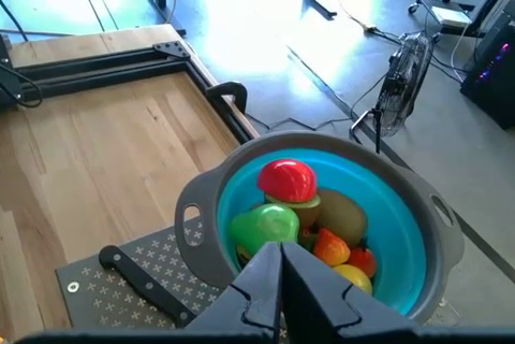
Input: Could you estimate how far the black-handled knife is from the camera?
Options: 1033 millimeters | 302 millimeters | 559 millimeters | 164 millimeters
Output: 302 millimeters
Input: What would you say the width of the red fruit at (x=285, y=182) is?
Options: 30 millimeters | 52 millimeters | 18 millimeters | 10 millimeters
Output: 52 millimeters
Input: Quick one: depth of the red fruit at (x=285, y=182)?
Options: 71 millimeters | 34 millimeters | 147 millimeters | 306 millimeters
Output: 306 millimeters
